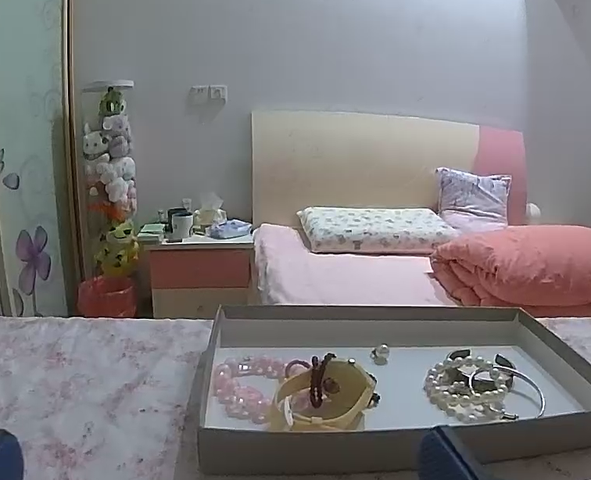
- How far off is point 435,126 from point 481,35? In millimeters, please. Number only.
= 623
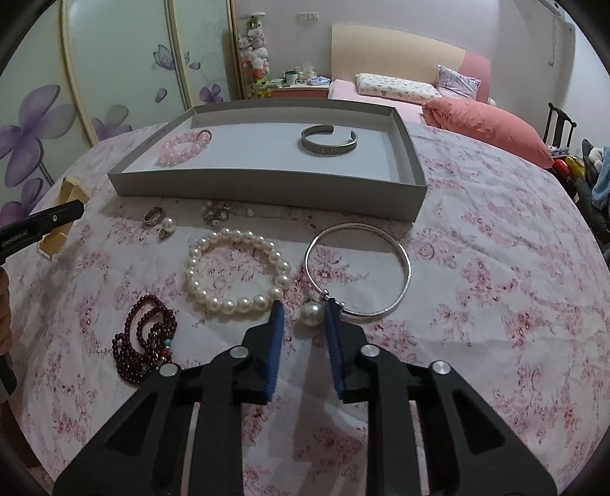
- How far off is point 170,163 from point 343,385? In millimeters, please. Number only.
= 297
